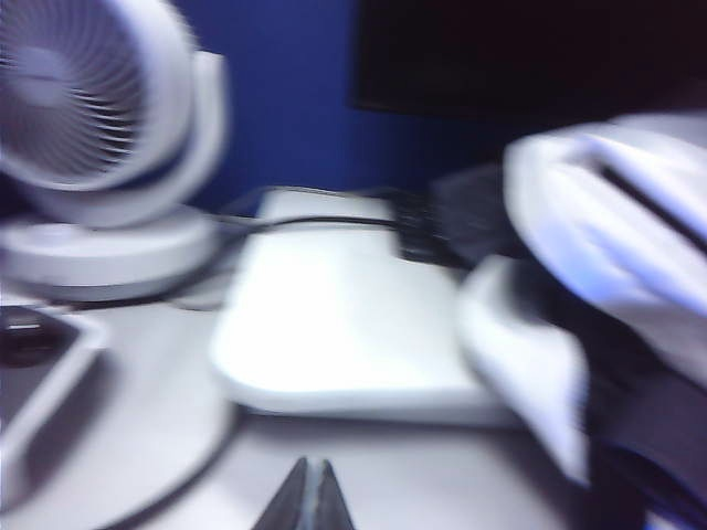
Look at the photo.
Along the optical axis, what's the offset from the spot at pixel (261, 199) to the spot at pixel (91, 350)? -39.6 centimetres.
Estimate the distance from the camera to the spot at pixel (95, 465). 31.7 centimetres.
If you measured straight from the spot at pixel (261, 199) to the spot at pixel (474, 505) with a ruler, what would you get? 54.6 centimetres.
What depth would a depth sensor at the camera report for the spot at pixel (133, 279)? 50.1 centimetres.
